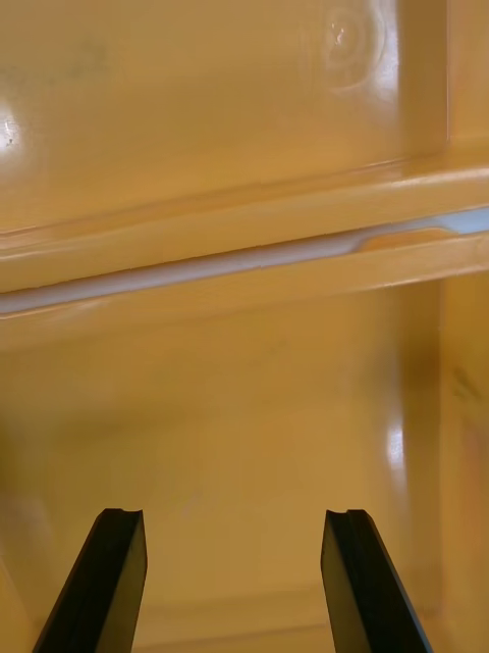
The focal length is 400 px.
Between the yellow bin at pixel (245,430) and the spot at pixel (143,93), the one closer to the camera is the spot at pixel (143,93).
Looking through the camera, the spot at pixel (323,373) is about 23.2 centimetres away.
Of the spot at pixel (313,19) and the spot at pixel (345,438), the one farther from the camera is the spot at pixel (345,438).
The distance between the lens and the spot at pixel (19,194) is 19.7 centimetres.
The distance from the camera to the spot at pixel (460,538) is 25.1 centimetres.
The spot at pixel (64,435) is at a depth of 24.2 centimetres.
distance from the spot at pixel (19,194) to the yellow bin at pixel (245,430) is roughly 17.6 centimetres
